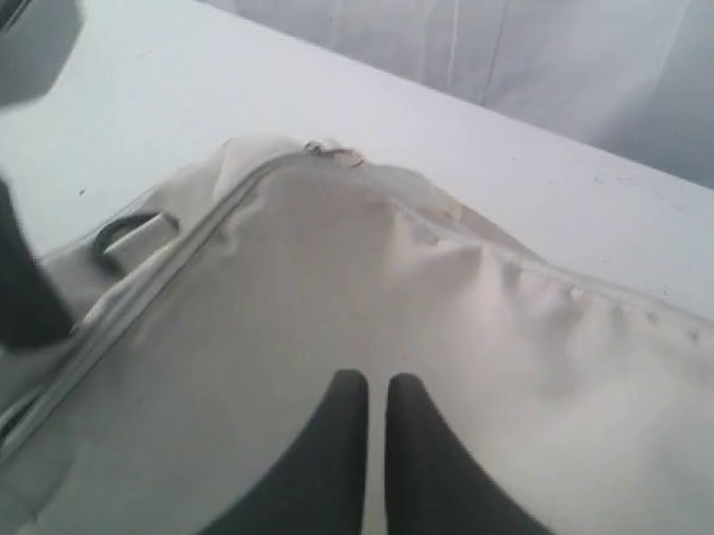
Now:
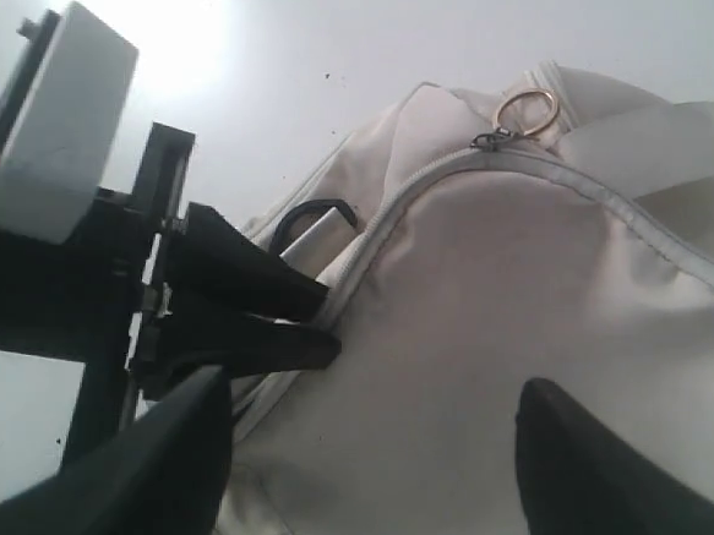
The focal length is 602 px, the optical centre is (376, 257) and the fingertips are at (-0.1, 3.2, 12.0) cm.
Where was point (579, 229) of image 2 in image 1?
[373, 221]
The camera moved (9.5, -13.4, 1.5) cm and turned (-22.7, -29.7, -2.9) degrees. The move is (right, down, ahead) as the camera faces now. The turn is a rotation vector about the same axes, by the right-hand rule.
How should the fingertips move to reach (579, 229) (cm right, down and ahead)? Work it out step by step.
Match in image 1: (373, 221)
Lens distortion: small
With the camera's turn undone = (373, 221) rotated by (22.7, 29.7, 2.9) degrees = (753, -63)
Shift in y = -63 − 229 = -292 px
Pixels from centre = -63 − 257 = -320 px
Depth = (focal length × move down − pixels from centre × move ahead) ÷ shift = (602 × (-13.4) − (-320) × 1.5) ÷ (-292) = (-8066.8 − (-480)) ÷ (-292) = -7586.8 ÷ (-292) = 26.0 cm
Right of the camera = (x − centre x) × depth ÷ focal length = (579 − 376) × 26.0 ÷ 602 = 8.8 cm
Down from the camera = (y − centre y) × depth ÷ focal length = (229 − 257) × 26.0 ÷ 602 = -1.2 cm
Offset = (right, down, depth) − fingertips = (8.8, -1.2, 26.0) − (-0.1, 3.2, 12.0) = (8.9, -4.4, 14.0) cm
Would closing now pinch that exact spot? no
